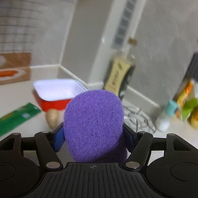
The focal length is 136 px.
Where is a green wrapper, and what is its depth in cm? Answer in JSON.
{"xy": [0, 130], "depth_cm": 26.6}
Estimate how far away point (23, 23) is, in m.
0.387
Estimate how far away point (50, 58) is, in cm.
55.2
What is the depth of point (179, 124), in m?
0.535
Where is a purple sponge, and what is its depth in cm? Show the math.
Pixel: (94, 124)
Edges: (64, 130), (122, 125)
Apparent size = sqrt((122 - 64)^2 + (130 - 125)^2) = 58 px
True size ≈ 5.4 cm
Depth = focal length * true size / apparent size = 136 * 5.4 / 58 = 12.7 cm
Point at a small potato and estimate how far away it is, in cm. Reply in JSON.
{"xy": [52, 118], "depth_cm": 33.6}
